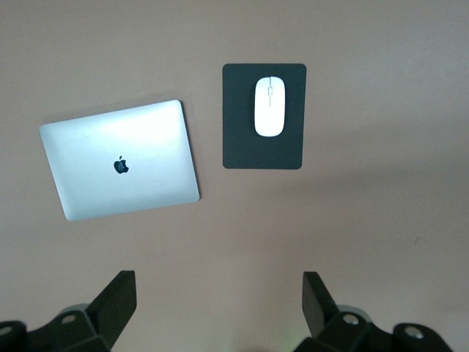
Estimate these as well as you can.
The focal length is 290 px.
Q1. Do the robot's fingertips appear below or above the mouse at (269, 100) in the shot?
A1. below

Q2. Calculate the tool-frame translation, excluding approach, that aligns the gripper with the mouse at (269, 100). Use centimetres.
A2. 7.2cm to the right and 17.9cm up

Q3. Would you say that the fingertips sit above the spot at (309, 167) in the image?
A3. no

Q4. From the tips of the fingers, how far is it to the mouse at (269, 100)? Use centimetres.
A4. 44.4cm

